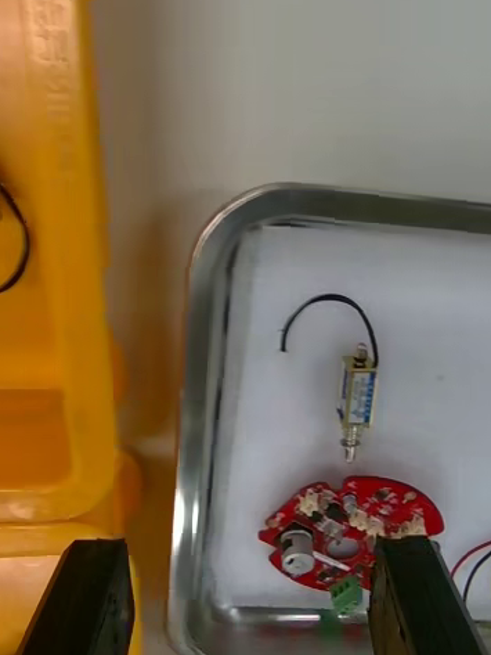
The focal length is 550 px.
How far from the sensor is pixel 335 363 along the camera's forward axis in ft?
0.844

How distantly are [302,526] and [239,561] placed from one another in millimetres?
44

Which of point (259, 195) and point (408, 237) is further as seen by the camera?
point (408, 237)

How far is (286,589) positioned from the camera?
30.7cm

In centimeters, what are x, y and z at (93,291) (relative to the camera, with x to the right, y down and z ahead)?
(-4.8, -1.2, 17.3)

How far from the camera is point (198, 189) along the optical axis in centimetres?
22.8

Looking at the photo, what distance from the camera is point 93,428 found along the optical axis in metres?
0.191

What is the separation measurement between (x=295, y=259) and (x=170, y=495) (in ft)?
0.451

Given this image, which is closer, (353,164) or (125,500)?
(353,164)

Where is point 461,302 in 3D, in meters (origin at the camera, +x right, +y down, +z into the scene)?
(0.100, -0.012, 0.250)

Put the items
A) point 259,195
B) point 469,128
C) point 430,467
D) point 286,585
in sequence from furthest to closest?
point 286,585
point 430,467
point 469,128
point 259,195

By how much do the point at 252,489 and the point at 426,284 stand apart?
13.3cm

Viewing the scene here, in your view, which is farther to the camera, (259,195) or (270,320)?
(270,320)

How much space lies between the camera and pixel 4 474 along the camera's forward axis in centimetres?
20.5

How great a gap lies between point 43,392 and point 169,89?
0.481ft

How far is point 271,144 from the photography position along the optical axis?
0.223m

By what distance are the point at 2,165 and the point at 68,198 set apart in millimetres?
76

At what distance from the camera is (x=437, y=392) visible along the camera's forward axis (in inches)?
10.50

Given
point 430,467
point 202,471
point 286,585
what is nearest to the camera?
point 202,471

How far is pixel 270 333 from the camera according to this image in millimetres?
250

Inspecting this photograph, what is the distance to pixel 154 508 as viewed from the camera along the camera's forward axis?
0.286 metres

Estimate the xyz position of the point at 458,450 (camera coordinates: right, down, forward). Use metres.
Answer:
(0.109, 0.063, 0.280)

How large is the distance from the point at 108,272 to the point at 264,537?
15.7cm
